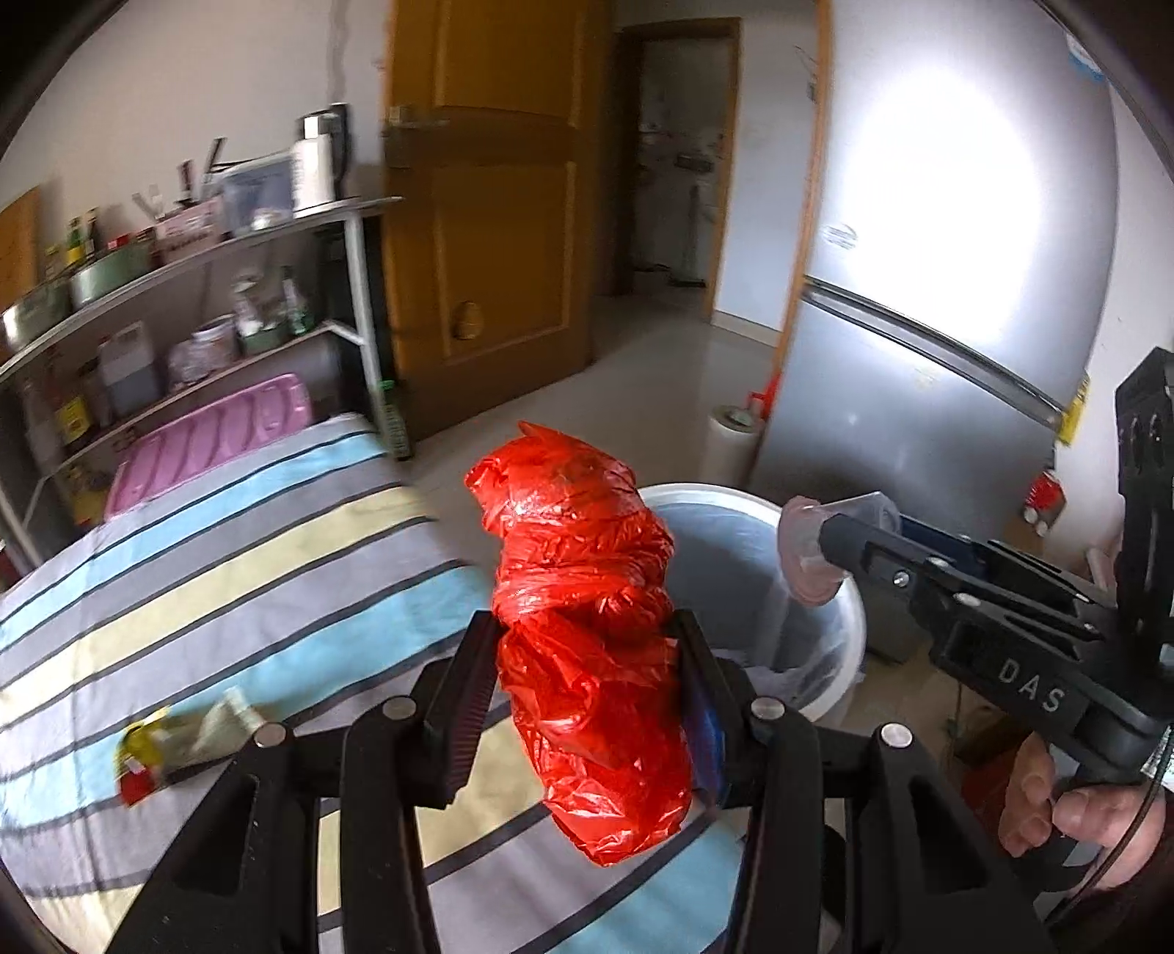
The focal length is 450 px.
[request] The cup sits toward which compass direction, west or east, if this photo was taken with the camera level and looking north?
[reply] East.
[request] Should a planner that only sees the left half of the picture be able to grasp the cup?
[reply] No.
